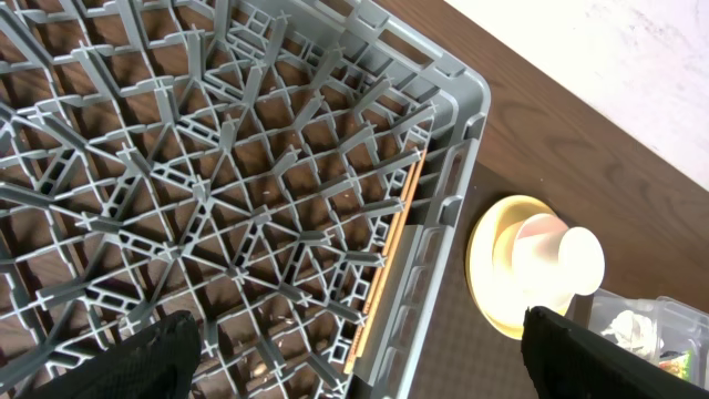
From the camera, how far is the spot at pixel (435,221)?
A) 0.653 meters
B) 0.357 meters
B
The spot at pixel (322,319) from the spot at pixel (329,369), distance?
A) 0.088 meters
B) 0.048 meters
B
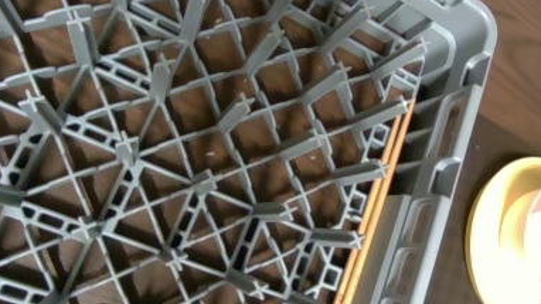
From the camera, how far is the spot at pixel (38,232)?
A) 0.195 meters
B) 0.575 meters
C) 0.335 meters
C
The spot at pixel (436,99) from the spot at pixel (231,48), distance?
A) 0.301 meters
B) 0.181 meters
B
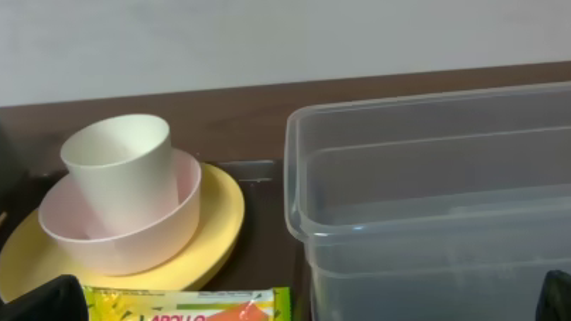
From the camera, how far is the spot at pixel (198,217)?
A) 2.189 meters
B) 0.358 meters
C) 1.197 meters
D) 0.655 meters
B
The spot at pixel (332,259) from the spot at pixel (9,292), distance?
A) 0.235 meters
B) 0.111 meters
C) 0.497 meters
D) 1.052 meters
A
